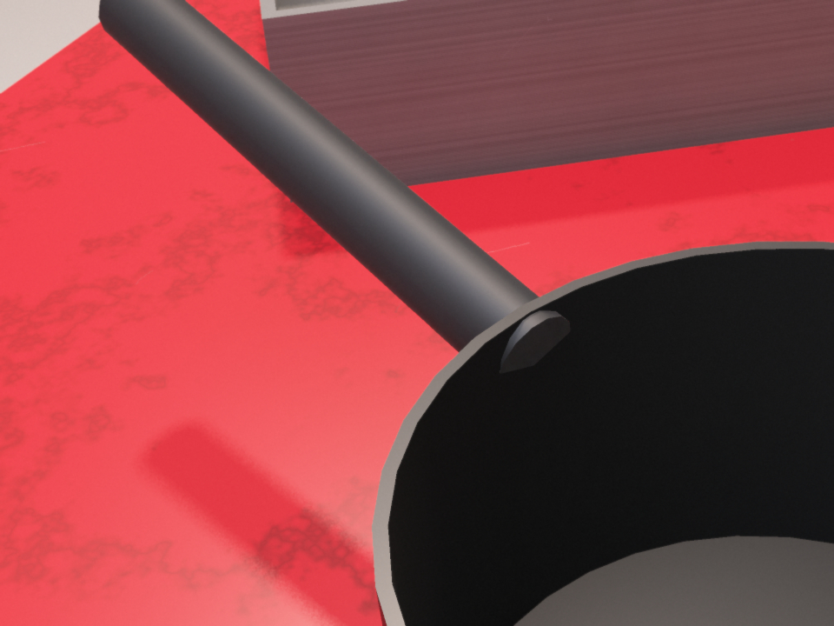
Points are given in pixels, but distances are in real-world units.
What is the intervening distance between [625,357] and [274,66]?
0.21 m

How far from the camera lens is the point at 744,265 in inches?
12.71

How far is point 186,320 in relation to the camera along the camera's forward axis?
1.558ft

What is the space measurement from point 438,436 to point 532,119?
251 mm

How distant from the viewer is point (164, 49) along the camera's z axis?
1.245 feet

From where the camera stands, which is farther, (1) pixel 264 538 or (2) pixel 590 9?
(2) pixel 590 9

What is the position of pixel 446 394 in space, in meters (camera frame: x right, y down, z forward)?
(0.006, 0.017, 0.293)

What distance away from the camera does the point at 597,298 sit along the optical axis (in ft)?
1.04

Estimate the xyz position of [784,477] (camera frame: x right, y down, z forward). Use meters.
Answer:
(0.094, 0.042, 0.360)

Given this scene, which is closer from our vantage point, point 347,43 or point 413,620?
point 413,620

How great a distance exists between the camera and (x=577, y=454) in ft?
1.12

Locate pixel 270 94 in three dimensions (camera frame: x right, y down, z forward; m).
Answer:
(-0.038, -0.056, 0.360)

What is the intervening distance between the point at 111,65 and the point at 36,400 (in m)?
0.23

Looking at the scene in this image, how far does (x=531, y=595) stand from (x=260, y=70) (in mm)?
152

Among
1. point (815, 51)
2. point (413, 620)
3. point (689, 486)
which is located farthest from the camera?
point (815, 51)

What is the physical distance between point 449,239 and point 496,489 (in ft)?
0.19

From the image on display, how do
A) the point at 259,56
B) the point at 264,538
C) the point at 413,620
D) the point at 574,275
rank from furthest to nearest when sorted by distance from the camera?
the point at 259,56
the point at 574,275
the point at 264,538
the point at 413,620

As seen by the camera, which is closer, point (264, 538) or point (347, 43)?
point (264, 538)

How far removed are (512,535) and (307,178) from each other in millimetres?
100

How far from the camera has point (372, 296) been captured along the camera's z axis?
477 mm

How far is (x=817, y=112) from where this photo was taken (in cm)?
53.7

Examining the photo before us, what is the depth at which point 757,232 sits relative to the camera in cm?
49.0

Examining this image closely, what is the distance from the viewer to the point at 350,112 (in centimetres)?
51.0
